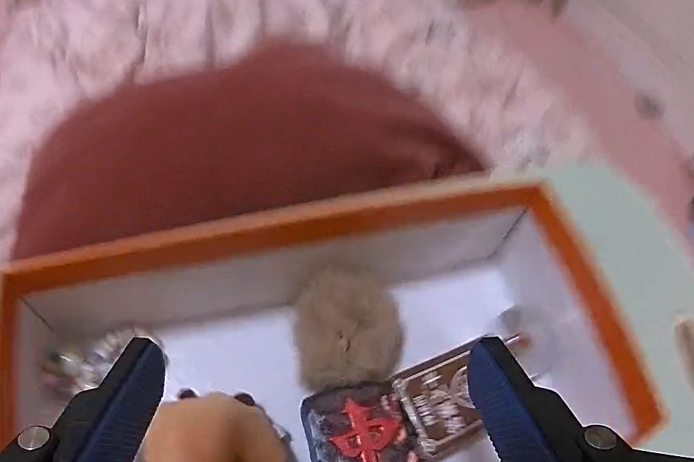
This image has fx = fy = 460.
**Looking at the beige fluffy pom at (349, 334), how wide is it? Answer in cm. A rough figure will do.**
4 centimetres

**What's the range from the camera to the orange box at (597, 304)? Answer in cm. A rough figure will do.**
15 centimetres

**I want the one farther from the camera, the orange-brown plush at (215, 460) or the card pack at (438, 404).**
the card pack

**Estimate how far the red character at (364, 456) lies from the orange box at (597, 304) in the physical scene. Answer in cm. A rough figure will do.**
11 centimetres

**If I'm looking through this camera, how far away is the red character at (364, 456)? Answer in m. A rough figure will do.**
0.15 metres

